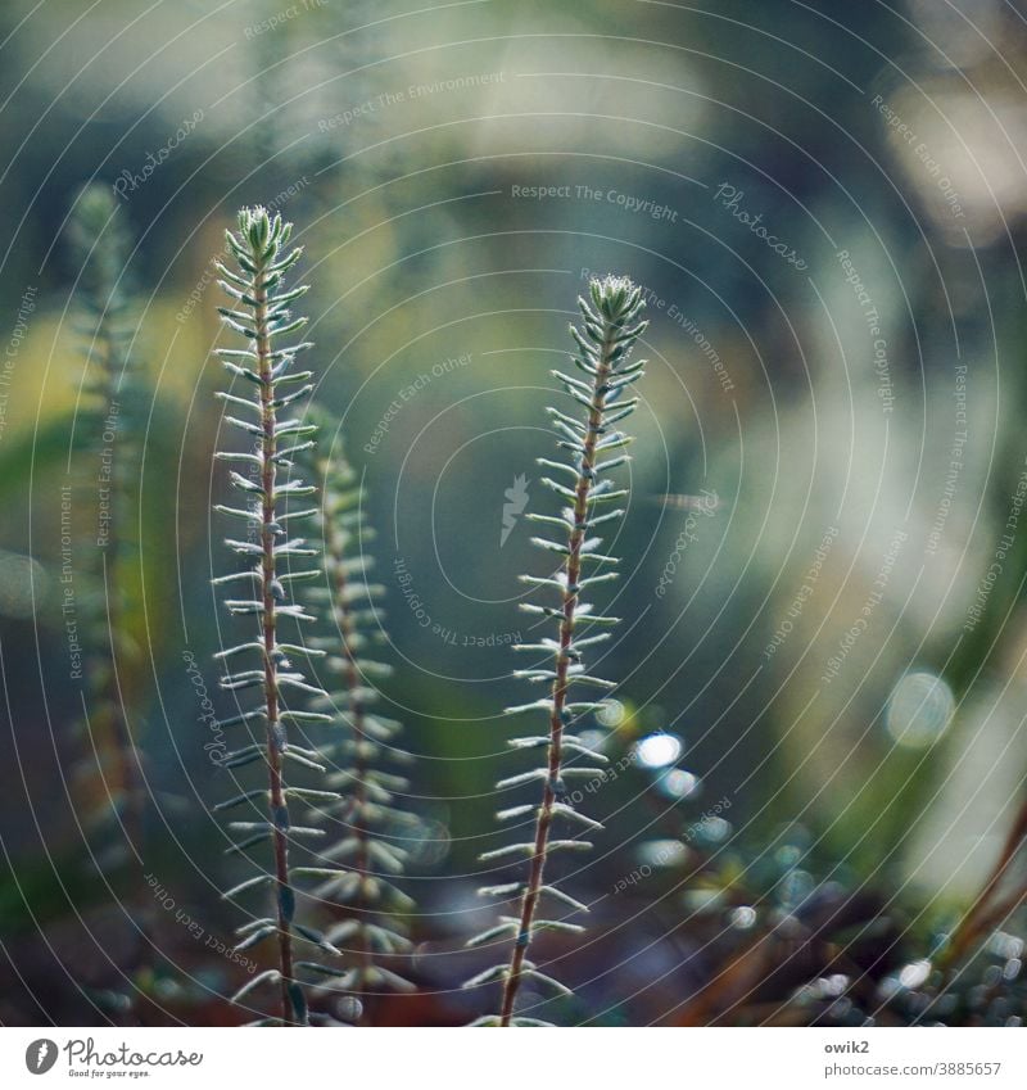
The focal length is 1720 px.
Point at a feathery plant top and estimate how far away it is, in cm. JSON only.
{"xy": [569, 620], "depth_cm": 27.4}
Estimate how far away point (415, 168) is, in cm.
31.8
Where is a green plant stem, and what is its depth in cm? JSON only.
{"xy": [270, 657], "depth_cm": 26.7}
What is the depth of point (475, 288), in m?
0.32
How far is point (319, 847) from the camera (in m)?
0.30
